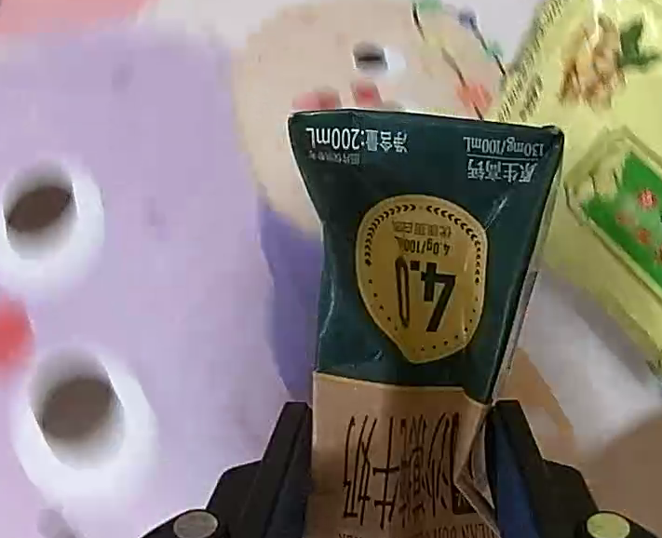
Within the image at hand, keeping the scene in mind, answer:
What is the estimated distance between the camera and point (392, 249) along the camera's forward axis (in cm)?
9.6

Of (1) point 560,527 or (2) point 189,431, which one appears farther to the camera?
(2) point 189,431

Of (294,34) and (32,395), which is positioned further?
(294,34)

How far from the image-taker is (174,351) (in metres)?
0.234

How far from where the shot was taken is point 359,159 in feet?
0.318

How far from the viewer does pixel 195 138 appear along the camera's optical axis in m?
0.274

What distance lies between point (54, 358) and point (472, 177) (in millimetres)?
207

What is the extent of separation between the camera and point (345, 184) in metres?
0.097

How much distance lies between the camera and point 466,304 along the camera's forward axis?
9.5cm

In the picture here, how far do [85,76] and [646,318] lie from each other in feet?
0.967

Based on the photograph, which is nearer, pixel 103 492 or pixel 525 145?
pixel 525 145

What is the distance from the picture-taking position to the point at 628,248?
161mm

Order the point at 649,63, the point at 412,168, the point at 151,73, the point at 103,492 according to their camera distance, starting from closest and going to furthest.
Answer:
the point at 412,168, the point at 649,63, the point at 103,492, the point at 151,73

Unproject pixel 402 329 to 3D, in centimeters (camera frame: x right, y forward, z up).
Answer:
(1.2, 9.7, -1.0)

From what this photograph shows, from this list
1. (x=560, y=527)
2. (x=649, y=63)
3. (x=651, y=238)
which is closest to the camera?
(x=560, y=527)

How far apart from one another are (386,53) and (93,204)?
0.174 metres

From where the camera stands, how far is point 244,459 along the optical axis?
21.9 cm

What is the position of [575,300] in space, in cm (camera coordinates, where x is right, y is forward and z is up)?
(11.5, 25.3, -1.5)

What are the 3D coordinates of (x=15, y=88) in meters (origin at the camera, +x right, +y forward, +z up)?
(-0.183, 0.282, 0.102)

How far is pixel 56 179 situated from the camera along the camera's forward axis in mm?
262

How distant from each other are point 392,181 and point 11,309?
0.215 m

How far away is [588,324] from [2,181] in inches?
11.79
